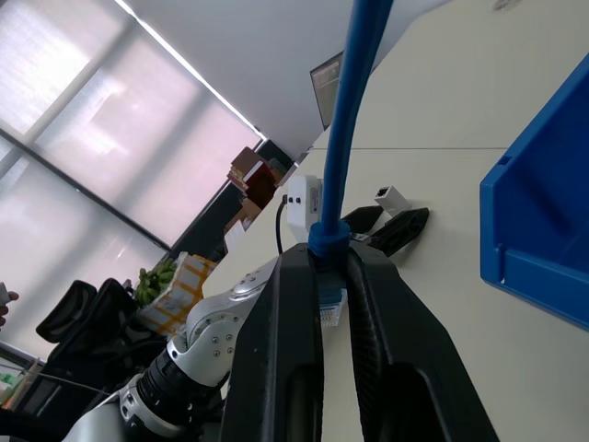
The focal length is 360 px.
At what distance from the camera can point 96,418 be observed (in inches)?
12.03

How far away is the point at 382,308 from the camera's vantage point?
67mm

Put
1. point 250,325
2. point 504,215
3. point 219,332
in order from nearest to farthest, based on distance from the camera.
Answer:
1. point 250,325
2. point 504,215
3. point 219,332

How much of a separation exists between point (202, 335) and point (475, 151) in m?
0.30

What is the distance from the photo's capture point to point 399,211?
14.56 inches

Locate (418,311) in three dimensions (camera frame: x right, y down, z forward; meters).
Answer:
(0.024, 0.017, 0.067)

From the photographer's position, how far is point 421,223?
0.34 metres

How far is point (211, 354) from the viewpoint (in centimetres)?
28.6

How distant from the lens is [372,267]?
7.7 centimetres

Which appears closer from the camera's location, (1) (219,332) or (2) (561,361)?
(2) (561,361)

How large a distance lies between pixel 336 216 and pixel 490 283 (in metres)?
0.15

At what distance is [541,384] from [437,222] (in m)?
0.16

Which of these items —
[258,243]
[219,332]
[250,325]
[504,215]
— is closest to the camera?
[250,325]

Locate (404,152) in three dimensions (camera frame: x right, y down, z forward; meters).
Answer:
(0.140, -0.084, 0.444)

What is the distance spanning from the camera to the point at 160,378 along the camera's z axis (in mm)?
300

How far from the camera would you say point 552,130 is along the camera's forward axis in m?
0.19

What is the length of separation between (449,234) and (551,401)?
0.15m

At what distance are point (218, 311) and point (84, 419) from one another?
158 millimetres

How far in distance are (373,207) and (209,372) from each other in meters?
0.23

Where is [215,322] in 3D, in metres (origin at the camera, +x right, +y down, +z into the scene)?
(-0.058, 0.079, 0.282)

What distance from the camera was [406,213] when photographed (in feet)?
1.12

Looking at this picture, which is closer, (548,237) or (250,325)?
(250,325)

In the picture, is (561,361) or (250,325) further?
(561,361)
